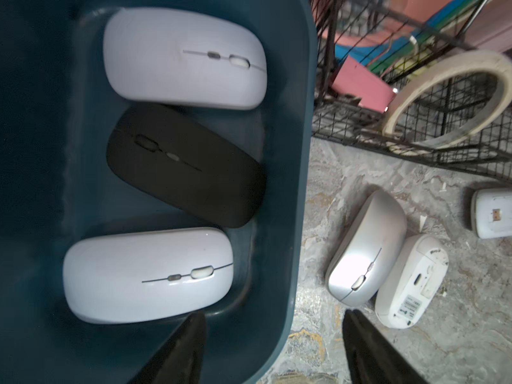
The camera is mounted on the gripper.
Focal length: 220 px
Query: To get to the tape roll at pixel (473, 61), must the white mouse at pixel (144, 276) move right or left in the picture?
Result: right
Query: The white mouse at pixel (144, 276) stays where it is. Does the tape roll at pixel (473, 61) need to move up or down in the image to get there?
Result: down
